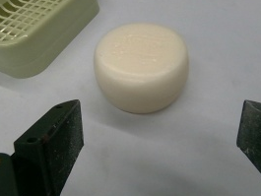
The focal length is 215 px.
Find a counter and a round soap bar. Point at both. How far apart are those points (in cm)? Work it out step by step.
Counter: pixel (253, 46), depth ≈ 19.3 cm
Round soap bar: pixel (141, 67), depth ≈ 13.2 cm
Difference across the image ≈ 10.6 cm
Depth difference = 19.3 - 13.2 = 6.1 cm
Total distance = sqrt(difference across the image^2 + depth difference^2) = sqrt(10.6^2 + 6.1^2) = 12.2 cm
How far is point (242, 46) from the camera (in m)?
0.193
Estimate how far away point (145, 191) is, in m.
0.127
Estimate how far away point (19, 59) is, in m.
0.165
